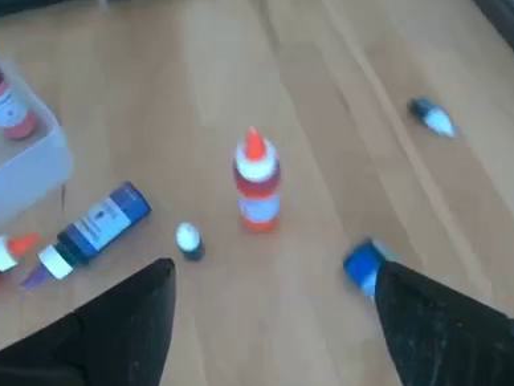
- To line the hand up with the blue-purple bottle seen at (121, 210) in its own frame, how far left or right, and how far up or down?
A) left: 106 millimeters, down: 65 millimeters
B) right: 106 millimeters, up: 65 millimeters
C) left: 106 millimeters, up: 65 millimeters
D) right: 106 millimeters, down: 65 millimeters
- A)
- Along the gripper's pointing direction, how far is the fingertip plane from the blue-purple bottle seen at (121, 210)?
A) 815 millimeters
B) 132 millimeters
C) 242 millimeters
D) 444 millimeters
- C)
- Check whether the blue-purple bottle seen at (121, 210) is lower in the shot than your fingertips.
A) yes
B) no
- B)
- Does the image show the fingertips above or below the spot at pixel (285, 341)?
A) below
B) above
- B)
